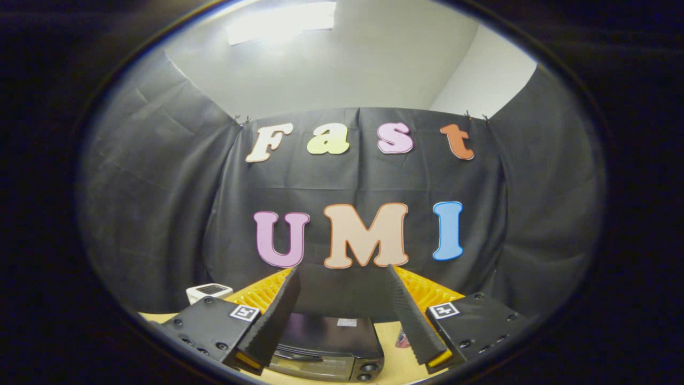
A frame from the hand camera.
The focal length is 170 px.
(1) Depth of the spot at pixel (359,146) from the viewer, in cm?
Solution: Close to 85.4 cm.
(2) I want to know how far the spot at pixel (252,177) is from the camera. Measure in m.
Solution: The camera is 0.861 m from the spot at pixel (252,177).
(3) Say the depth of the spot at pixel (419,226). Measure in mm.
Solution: Looks like 676 mm.
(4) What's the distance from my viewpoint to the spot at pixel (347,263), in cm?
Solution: Its depth is about 65.4 cm.
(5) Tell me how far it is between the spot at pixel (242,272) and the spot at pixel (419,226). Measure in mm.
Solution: I get 867 mm.
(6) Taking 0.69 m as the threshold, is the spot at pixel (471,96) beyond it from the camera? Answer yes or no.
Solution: Yes.
